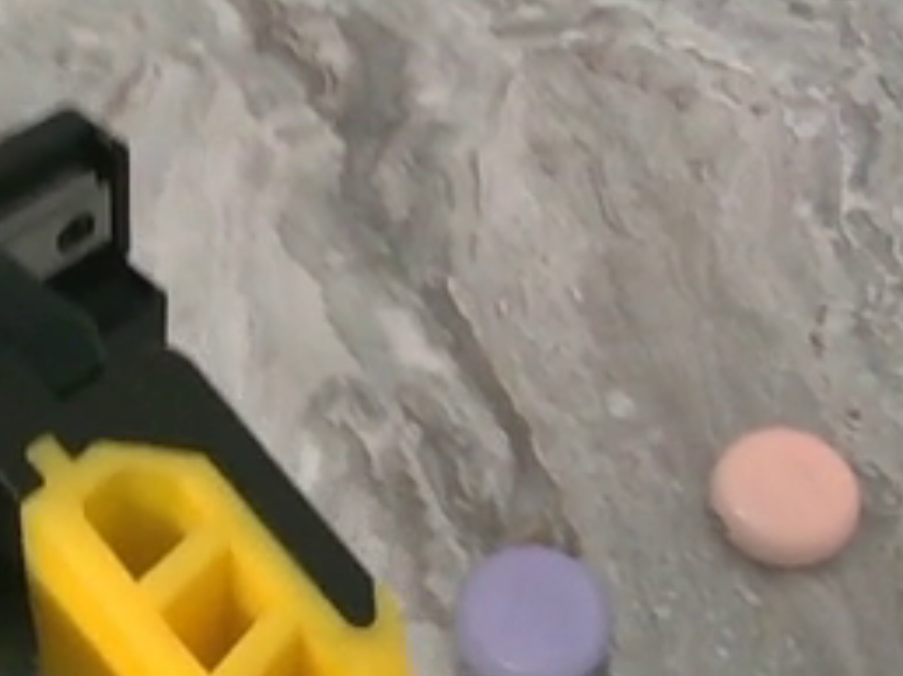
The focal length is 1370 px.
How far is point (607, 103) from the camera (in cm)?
60.3
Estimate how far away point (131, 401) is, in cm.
15.3
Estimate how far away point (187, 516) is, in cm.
14.9
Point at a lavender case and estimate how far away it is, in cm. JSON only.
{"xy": [533, 607], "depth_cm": 43.6}
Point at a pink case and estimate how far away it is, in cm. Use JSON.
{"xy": [785, 492], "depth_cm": 46.0}
